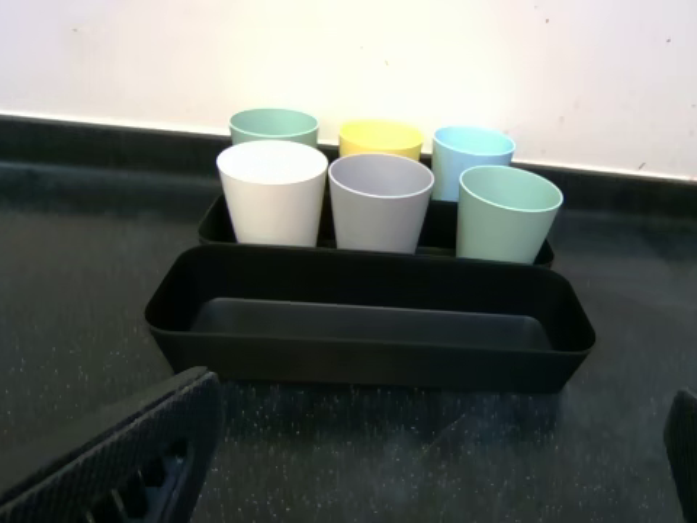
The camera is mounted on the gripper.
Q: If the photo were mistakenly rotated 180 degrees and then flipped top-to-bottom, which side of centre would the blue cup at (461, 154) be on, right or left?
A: left
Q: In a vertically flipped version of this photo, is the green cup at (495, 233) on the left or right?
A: right
